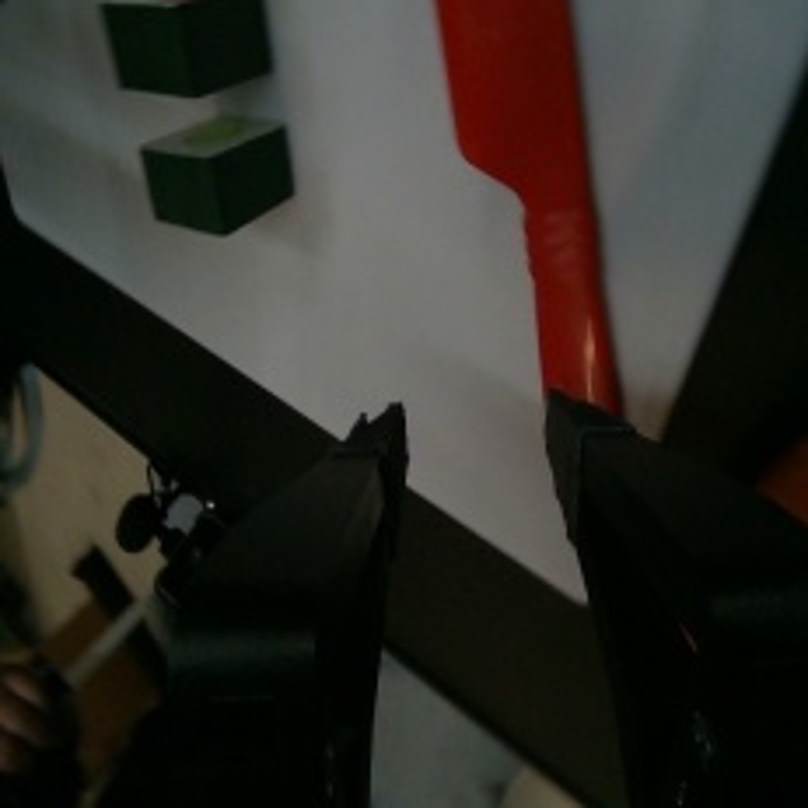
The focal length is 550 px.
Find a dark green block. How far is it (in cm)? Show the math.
Pixel: (222, 176)
Edges: (153, 191), (290, 161)
Size in pixels = √((290 − 153)² + (191 − 161)²) = 140 px
True size ≈ 5.0 cm
Distance = focal length × true size ÷ size in pixels = 550 × 5.0 ÷ 140 = 19.6 cm
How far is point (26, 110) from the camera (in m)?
0.29
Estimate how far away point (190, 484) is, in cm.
35.1
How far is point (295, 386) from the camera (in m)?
0.26
